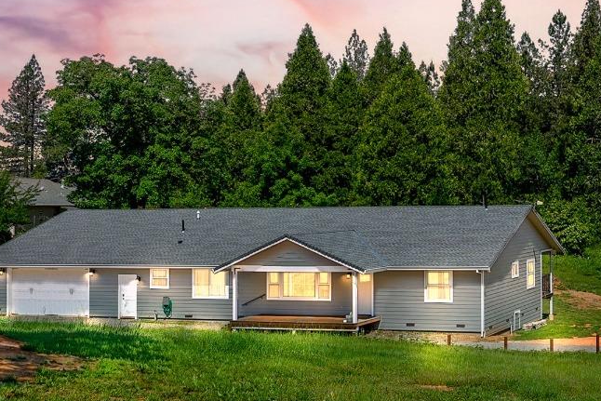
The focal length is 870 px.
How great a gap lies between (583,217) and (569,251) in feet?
10.2

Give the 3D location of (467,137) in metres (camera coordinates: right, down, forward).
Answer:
(11.76, -4.52, 61.86)

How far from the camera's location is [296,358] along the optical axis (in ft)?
74.3

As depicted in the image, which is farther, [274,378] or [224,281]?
[224,281]

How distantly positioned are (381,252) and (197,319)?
8.56m

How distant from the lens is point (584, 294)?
160 ft

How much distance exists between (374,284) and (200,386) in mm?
20319

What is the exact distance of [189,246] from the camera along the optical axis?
1564 inches

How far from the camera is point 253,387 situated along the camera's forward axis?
17.5m

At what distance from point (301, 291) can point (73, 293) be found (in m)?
10.7

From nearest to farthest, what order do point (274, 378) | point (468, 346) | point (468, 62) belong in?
point (274, 378)
point (468, 346)
point (468, 62)

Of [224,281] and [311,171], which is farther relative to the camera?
[311,171]

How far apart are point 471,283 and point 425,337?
2.90m

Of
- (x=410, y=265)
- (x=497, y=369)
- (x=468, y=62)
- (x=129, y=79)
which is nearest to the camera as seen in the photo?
(x=497, y=369)

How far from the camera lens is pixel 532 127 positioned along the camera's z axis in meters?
71.0

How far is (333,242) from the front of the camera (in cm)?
3776

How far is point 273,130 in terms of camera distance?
61.5m

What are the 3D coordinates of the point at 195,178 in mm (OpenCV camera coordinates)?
(-7102, -1544, 58742)

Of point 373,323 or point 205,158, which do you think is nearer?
point 373,323

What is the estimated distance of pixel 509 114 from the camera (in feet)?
212

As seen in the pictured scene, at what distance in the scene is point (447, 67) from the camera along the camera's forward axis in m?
67.8

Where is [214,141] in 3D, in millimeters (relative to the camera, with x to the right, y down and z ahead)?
(-6051, -4136, 60704)

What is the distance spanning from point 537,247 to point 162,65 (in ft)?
90.3
